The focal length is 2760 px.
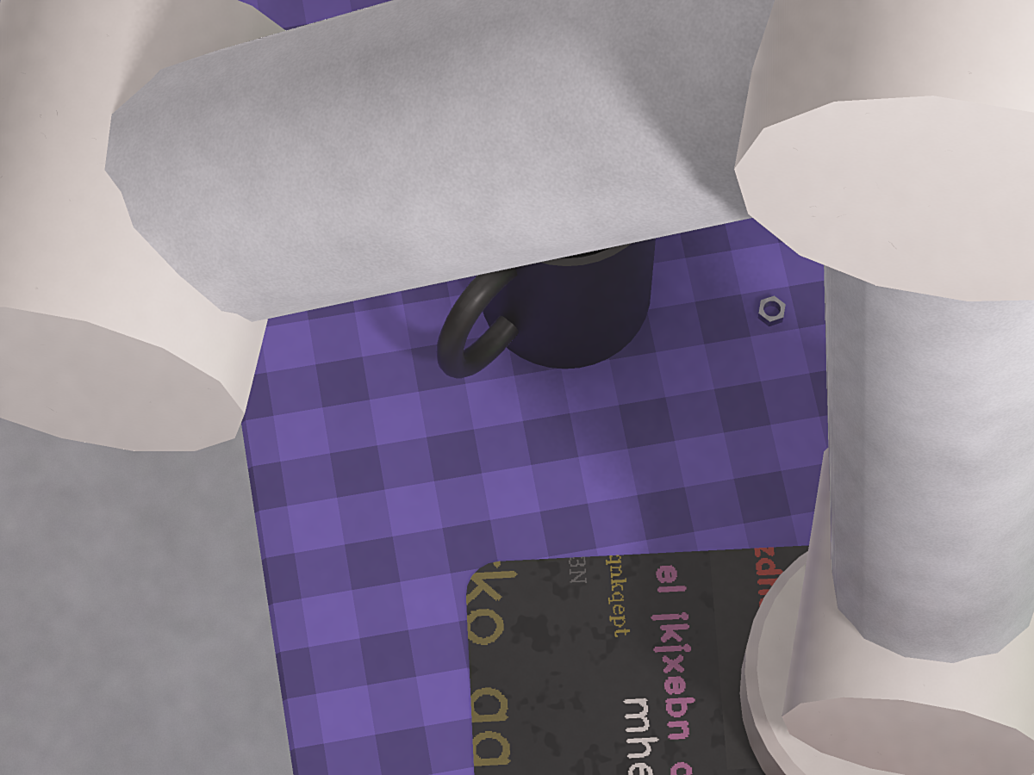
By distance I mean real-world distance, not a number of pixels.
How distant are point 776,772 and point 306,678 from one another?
176 millimetres

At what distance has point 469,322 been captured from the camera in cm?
98.4

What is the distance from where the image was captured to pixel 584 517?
103.6 centimetres

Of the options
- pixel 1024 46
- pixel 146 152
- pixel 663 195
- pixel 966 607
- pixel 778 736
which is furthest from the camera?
pixel 778 736

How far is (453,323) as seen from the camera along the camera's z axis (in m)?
0.98

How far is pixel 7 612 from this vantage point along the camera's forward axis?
179.3 cm

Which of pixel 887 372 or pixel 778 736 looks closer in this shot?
pixel 887 372

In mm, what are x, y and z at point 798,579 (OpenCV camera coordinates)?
(101, 69, 988)

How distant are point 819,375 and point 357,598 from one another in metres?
0.20

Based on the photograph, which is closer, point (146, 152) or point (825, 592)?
point (146, 152)

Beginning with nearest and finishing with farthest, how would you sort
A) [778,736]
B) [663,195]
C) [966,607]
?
[663,195]
[966,607]
[778,736]

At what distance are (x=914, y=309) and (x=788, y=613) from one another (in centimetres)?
37.3

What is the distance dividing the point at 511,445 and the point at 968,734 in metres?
0.24

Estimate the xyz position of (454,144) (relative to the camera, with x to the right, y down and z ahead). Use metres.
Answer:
(-0.013, -0.053, 0.595)

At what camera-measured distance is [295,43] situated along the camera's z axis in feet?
2.08

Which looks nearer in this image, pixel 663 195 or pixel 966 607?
pixel 663 195

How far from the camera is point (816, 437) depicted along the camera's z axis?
1047mm

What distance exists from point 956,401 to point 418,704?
38.8 centimetres

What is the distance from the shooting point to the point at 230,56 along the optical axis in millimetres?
647

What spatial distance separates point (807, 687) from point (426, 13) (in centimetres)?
33.7

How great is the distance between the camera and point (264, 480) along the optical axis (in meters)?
1.04

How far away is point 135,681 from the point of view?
1775mm

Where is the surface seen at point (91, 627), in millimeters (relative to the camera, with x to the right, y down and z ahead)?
(-276, 156, 1789)
